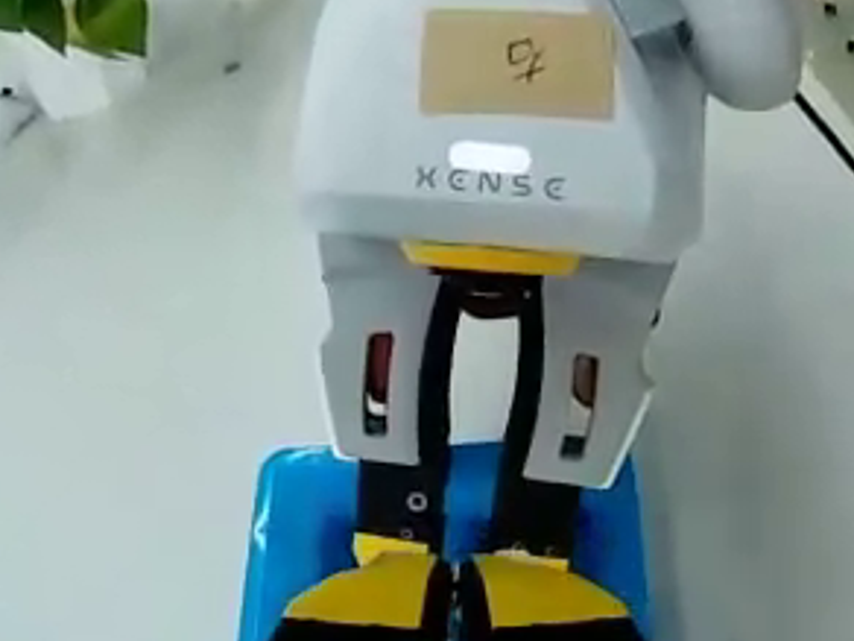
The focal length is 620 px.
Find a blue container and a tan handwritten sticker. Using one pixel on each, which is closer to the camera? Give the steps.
Blue container: at (299, 496), depth ≈ 20.2 cm
Tan handwritten sticker: at (486, 62), depth ≈ 7.7 cm
Depths: 7.7 < 20.2
Closer to the camera: tan handwritten sticker
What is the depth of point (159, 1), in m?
0.66
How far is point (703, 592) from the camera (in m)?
0.20
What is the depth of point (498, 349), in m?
0.28
